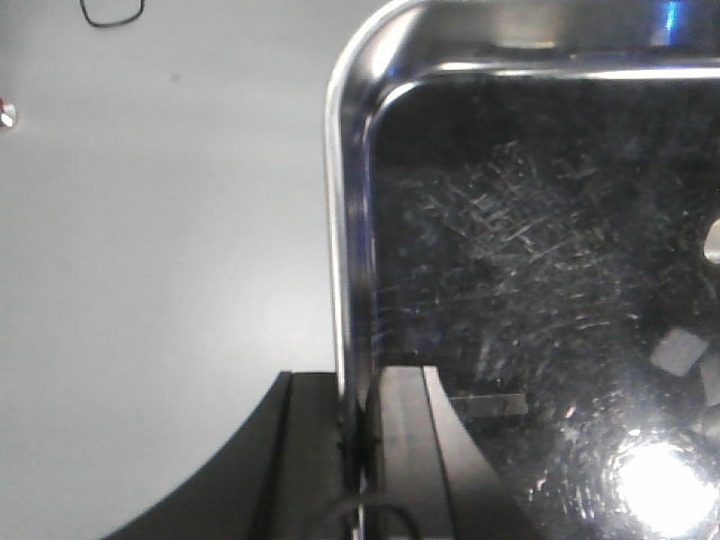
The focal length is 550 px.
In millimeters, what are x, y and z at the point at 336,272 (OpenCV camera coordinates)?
(-2, 7, 137)

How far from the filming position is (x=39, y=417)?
1096mm

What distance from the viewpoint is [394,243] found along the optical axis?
0.15m

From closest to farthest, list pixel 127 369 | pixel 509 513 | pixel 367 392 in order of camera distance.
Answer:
pixel 509 513
pixel 367 392
pixel 127 369

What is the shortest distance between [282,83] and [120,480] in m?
0.97

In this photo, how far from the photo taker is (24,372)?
1.14 m

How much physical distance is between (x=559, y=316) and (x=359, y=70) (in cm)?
8.7

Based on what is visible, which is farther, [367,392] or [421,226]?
[421,226]

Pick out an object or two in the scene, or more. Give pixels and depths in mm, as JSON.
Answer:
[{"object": "silver tray", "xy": [540, 280], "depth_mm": 150}, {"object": "grey floor", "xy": [159, 225], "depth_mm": 1241}]

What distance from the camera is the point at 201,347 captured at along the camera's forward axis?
1177mm

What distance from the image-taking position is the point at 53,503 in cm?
107.3

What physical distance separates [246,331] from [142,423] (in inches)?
10.66

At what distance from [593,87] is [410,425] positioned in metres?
0.11

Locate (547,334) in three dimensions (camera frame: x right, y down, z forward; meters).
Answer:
(0.054, 0.023, 0.148)

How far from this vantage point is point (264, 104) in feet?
4.59

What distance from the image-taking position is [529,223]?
151 millimetres

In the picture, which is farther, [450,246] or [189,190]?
[189,190]

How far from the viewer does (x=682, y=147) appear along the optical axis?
154 millimetres
